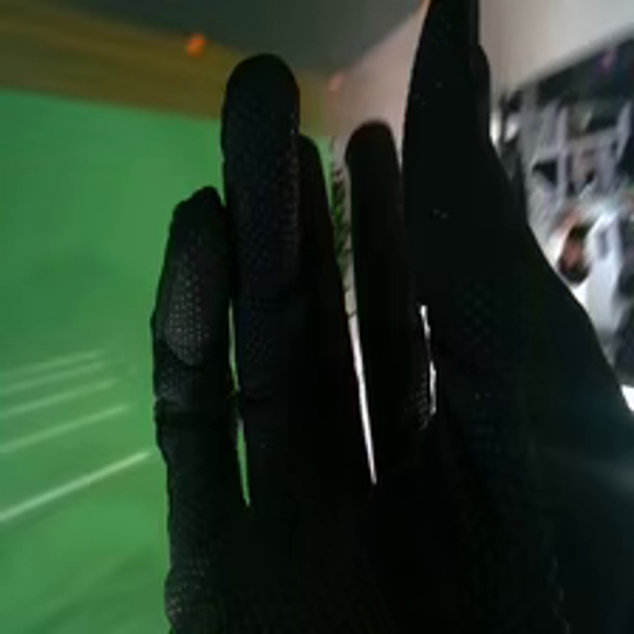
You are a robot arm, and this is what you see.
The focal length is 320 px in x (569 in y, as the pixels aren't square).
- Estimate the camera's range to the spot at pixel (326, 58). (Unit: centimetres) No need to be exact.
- about 32 cm
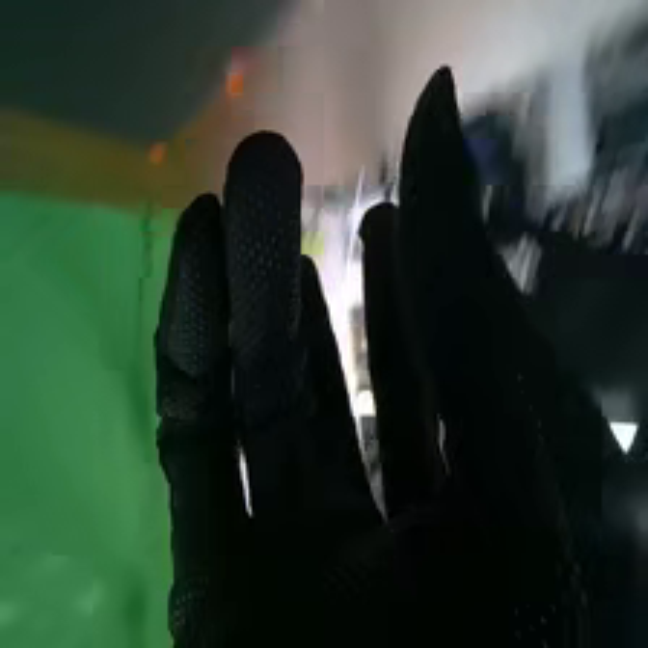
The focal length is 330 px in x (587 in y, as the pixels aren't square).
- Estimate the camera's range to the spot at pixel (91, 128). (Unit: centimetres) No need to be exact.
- about 26 cm
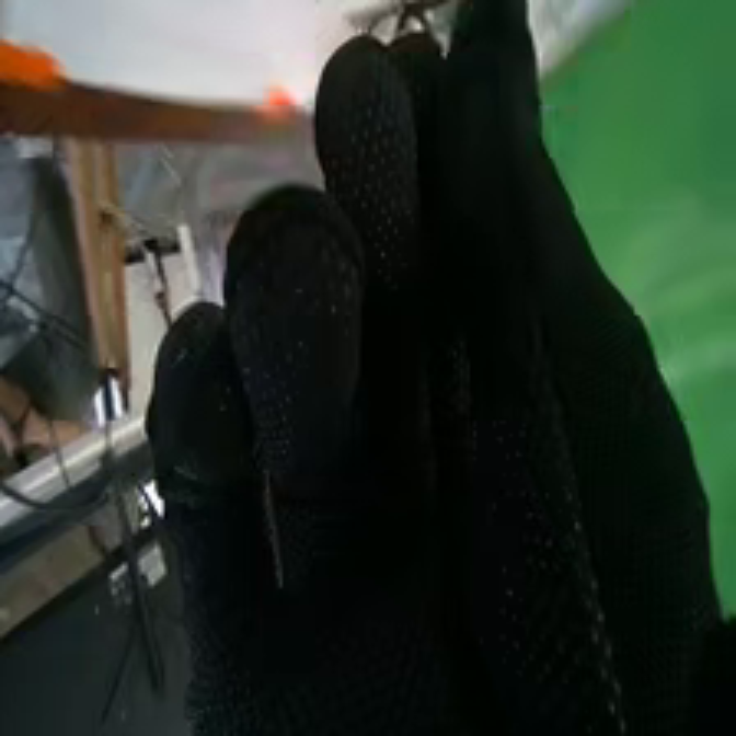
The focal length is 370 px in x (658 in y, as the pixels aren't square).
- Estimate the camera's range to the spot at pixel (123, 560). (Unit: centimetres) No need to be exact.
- about 61 cm
